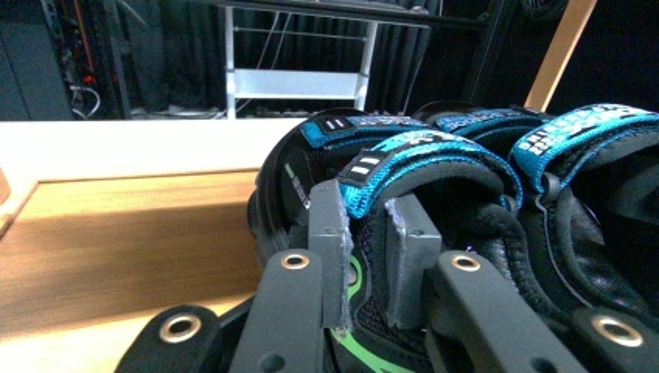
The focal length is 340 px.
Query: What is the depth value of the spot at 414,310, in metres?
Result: 0.076 m
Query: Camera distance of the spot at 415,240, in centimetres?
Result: 7.3 cm
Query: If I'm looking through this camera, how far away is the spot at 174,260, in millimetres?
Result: 205 mm
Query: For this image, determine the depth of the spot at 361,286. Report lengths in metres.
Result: 0.089 m
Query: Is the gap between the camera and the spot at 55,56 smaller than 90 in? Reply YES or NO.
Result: YES
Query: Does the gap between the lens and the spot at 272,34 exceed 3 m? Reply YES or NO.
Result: NO
